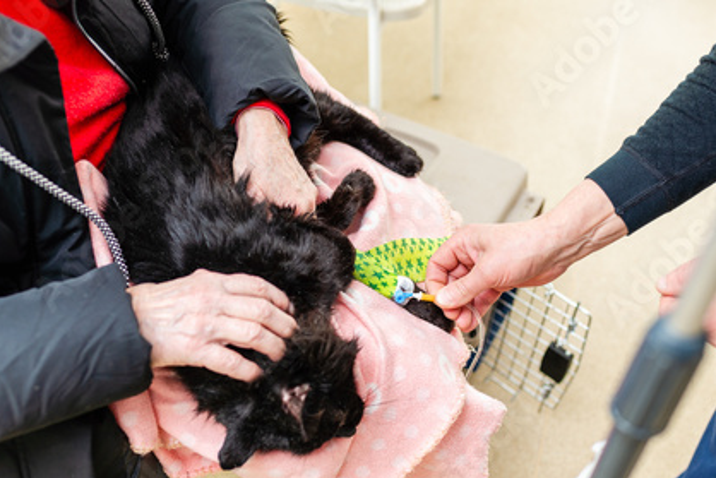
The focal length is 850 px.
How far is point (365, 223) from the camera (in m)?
0.873
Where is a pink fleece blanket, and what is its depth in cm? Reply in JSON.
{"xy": [389, 381], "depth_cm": 75.2}
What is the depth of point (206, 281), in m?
0.697
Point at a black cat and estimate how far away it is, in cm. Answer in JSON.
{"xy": [252, 240], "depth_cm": 74.2}
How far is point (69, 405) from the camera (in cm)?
63.6
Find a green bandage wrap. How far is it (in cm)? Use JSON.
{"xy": [394, 262], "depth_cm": 85.8}
